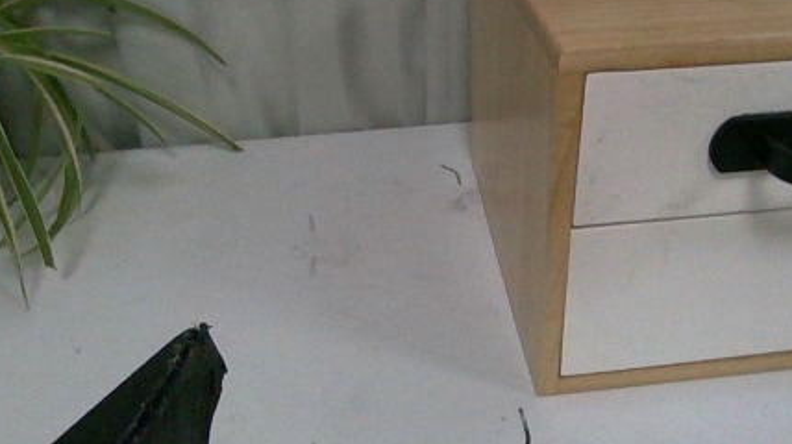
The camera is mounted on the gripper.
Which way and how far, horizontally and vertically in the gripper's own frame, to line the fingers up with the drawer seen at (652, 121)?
89 mm to the right; 76 mm down.
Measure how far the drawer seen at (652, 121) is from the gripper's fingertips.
239 mm.
